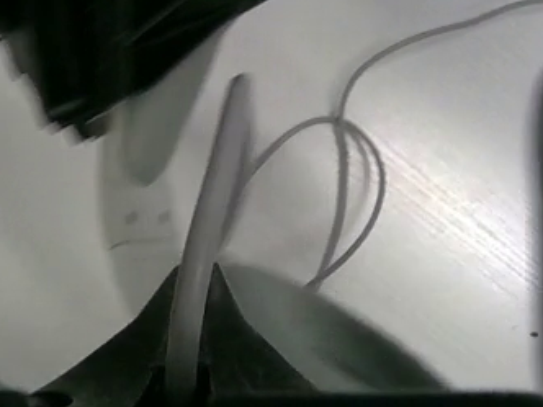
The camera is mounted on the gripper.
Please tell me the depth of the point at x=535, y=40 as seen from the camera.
0.446 metres

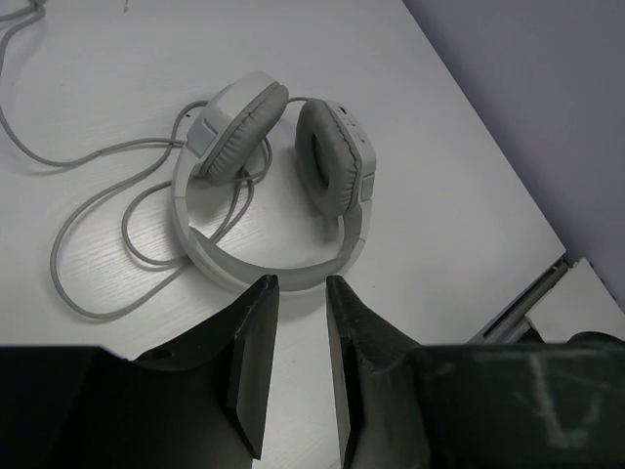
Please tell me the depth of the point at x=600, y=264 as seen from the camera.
0.589 metres

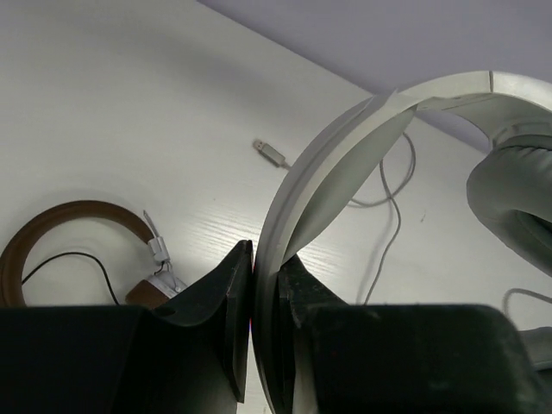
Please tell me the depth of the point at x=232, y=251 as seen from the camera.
0.130 metres

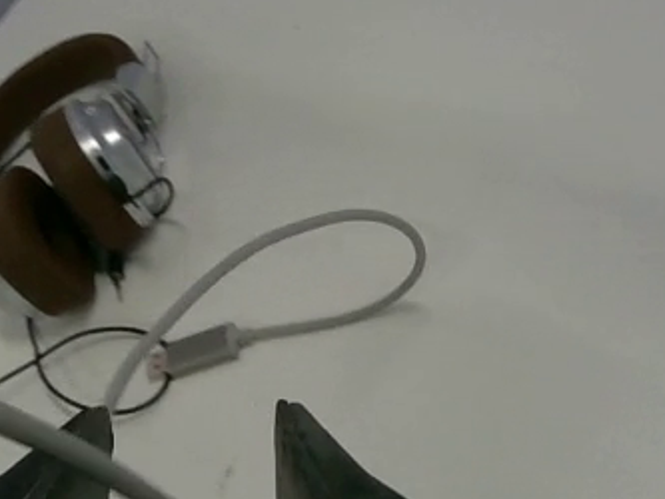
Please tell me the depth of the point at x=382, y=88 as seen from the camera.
0.413 metres

